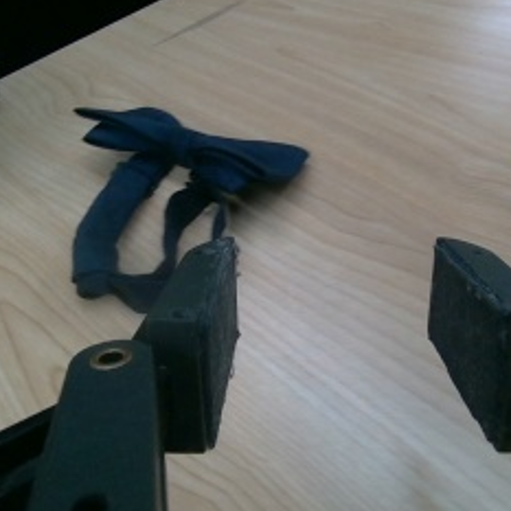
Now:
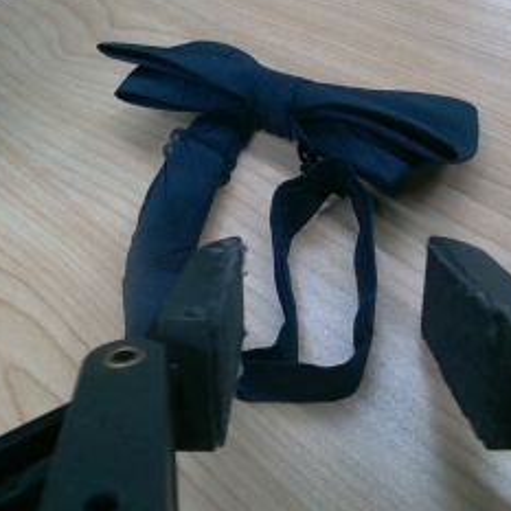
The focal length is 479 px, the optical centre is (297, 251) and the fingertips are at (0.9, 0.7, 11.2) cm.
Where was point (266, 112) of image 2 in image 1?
[175, 152]
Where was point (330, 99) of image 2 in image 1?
[207, 144]
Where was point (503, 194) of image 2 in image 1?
[313, 202]
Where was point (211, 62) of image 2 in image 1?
[143, 121]
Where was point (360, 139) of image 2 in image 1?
[222, 166]
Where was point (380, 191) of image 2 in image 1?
[239, 200]
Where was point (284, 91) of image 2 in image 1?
[184, 139]
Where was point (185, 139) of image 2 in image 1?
[124, 168]
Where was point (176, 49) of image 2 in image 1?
[125, 113]
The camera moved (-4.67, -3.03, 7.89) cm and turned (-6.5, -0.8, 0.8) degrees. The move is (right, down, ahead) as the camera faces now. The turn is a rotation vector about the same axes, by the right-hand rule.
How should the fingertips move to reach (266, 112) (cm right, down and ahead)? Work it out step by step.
Match in image 1: (175, 152)
Lens distortion: small
Corrected for the turn = (175, 152) rotated by (6.5, 0.8, -0.8) degrees = (177, 96)
Shift in x = 177 - 266 = -89 px
Pixels from centre = 177 - 297 = -120 px
Depth = (focal length × move right - pixels from centre × move ahead) / shift = (479 × (-4.67) - (-120) × 7.89) / (-89) = (-2236.93 - (-946.8)) / (-89) = -1290.13 / (-89) = 14.5 cm
Right of the camera = (x - centre x) × depth / focal length = (266 - 297) × 14.5 / 479 = -0.9 cm
Down from the camera = (y - centre y) × depth / focal length = (112 - 251) × 14.5 / 479 = -4.2 cm
Offset = (right, down, depth) - fingertips = (-0.9, -4.2, 14.5) - (0.9, 0.7, 11.2) = (-1.8, -4.9, 3.3) cm
Between the fingers? no
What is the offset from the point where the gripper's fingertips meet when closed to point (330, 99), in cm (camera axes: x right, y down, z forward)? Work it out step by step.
Match in image 1: (207, 144)
Lens distortion: small
Corrected for the turn = (207, 144) rotated by (6.5, 0.8, -0.8) degrees = (209, 87)
Shift in x = 209 - 330 = -121 px
Pixels from centre = 209 - 297 = -88 px
Depth = (focal length × move right - pixels from centre × move ahead) / shift = (479 × (-4.67) - (-88) × 7.89) / (-121) = (-2236.93 - (-694.32)) / (-121) = -1542.61 / (-121) = 12.7 cm
Right of the camera = (x - centre x) × depth / focal length = (330 - 297) × 12.7 / 479 = 0.9 cm
Down from the camera = (y - centre y) × depth / focal length = (99 - 251) × 12.7 / 479 = -4.0 cm
Offset = (right, down, depth) - fingertips = (0.9, -4.0, 12.7) - (0.9, 0.7, 11.2) = (0.0, -4.7, 1.5) cm
Between the fingers? no
